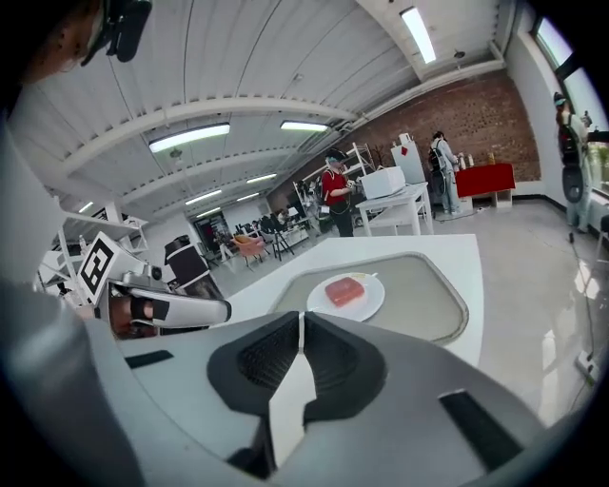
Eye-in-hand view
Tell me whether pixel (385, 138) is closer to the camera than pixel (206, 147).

No.

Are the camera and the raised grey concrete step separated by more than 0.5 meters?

Not in the image.

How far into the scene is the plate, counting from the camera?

0.23 meters.

